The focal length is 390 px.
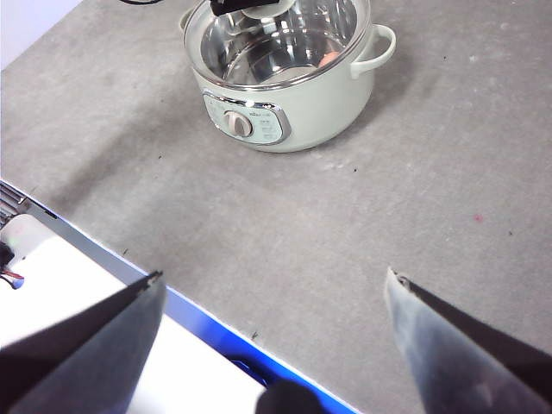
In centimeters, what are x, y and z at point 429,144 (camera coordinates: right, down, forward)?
(19.3, -8.1, 51.3)

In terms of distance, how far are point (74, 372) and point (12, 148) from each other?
29.07 inches

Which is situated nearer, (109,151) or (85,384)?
(85,384)

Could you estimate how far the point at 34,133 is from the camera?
68.0cm

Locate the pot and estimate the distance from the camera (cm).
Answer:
[293,121], 47.6 cm

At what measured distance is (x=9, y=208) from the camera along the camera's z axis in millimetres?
598

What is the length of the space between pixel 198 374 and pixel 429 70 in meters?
0.52

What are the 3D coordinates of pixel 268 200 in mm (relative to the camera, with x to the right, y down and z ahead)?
(-19, -7, 522)

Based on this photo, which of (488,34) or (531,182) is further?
(488,34)

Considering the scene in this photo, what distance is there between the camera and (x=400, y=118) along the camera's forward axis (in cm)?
54.3

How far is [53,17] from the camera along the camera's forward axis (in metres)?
0.84

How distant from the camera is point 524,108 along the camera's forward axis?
510 millimetres

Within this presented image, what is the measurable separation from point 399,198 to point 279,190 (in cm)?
15.6

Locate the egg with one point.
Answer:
[329, 58]

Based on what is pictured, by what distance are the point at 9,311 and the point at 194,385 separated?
284 mm

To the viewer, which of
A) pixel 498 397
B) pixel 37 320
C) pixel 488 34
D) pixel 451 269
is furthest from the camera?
pixel 488 34

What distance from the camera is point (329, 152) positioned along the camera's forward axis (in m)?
0.54

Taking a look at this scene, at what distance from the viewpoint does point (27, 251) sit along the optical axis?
55.7 cm

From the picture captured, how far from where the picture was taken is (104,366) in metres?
0.09
